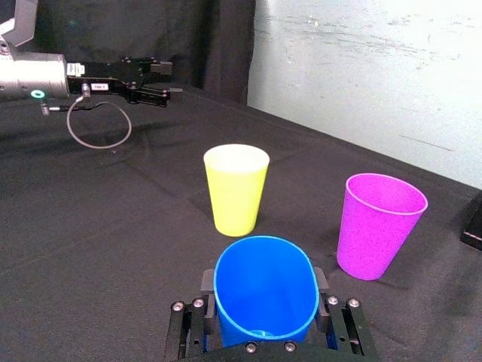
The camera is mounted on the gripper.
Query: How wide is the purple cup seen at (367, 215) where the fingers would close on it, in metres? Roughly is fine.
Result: 0.05
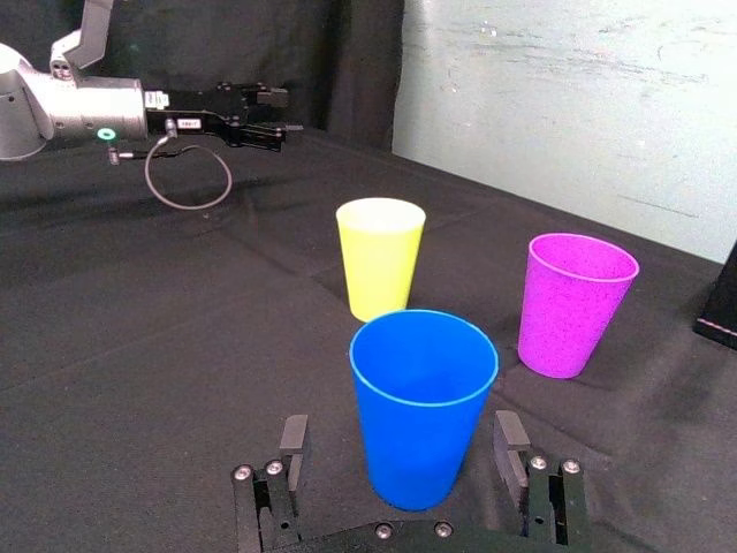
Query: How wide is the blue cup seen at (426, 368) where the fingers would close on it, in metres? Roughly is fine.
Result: 0.06
